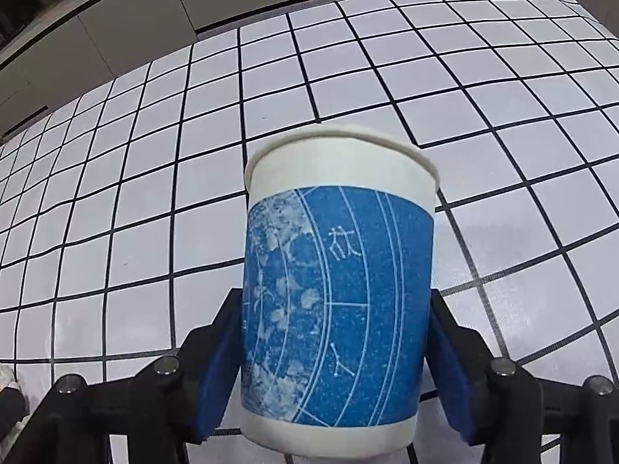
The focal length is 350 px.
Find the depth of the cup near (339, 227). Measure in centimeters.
9.2 cm
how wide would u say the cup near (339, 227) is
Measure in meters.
0.055 m
